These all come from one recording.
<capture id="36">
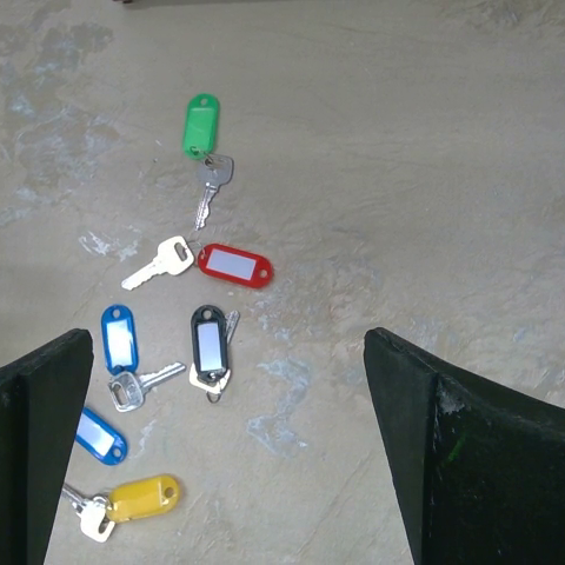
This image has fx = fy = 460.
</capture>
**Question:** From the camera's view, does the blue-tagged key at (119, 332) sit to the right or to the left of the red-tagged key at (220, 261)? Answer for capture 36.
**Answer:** left

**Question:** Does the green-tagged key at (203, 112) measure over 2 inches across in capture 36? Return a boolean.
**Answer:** False

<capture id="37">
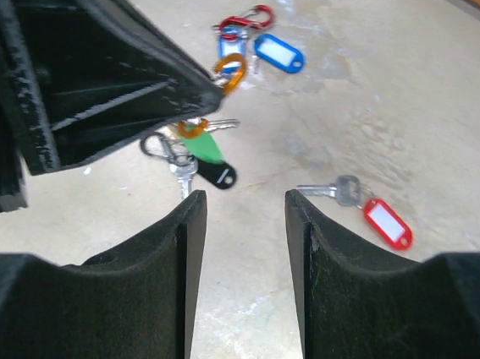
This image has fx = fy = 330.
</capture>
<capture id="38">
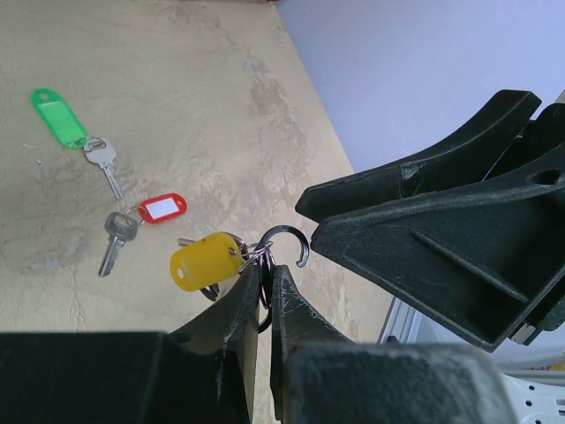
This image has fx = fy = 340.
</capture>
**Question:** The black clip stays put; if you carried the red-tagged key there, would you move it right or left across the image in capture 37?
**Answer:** left

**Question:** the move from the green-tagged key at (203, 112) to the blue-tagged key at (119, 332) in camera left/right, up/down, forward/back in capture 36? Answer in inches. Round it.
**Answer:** left by 2, down by 6, back by 0

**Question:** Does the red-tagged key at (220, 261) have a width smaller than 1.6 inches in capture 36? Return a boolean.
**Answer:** True

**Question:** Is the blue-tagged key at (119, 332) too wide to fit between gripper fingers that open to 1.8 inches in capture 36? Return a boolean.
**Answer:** False

